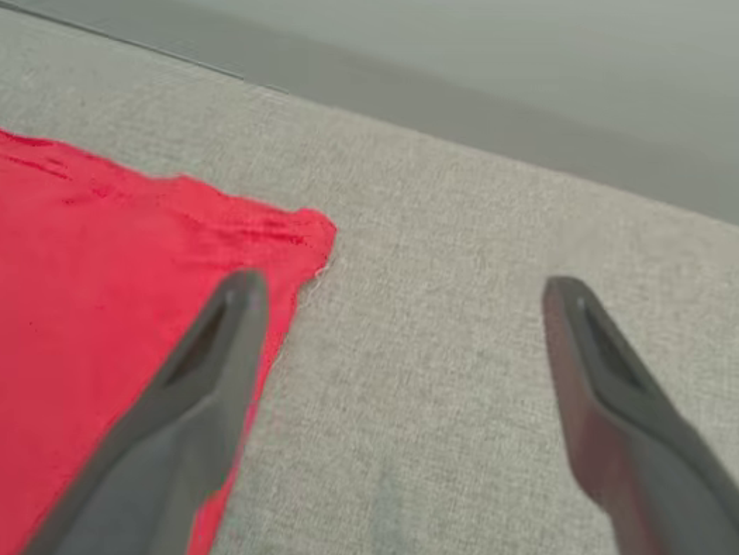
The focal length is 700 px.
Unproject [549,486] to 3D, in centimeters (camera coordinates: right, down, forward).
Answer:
(7.0, 8.1, 27.2)

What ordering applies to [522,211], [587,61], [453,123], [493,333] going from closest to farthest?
1. [493,333]
2. [522,211]
3. [587,61]
4. [453,123]

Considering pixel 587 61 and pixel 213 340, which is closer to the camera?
pixel 213 340

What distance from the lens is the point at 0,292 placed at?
0.276 metres

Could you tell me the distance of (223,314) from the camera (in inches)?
3.79

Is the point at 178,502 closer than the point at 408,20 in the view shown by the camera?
Yes

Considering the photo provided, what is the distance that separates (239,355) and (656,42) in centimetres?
46.3

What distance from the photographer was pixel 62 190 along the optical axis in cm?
29.9

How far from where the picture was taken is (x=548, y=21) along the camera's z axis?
477mm

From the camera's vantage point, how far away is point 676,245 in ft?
1.104

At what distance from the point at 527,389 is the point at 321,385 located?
0.085 m

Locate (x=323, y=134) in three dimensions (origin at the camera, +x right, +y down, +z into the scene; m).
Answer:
(-0.023, -0.071, 0.338)

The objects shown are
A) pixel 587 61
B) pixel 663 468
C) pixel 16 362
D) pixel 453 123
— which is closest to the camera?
pixel 663 468

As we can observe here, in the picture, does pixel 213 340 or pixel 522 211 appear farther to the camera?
pixel 522 211

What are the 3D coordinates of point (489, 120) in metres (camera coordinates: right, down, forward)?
(0.104, -0.137, 0.592)

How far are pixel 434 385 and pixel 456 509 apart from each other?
0.156 ft

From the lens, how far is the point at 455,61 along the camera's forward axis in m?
0.539

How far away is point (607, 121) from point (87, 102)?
399 mm

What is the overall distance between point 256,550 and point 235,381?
0.181 m

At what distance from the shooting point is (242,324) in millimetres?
96

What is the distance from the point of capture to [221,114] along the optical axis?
336 mm

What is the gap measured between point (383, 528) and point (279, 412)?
0.189ft

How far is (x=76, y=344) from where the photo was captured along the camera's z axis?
0.886 ft
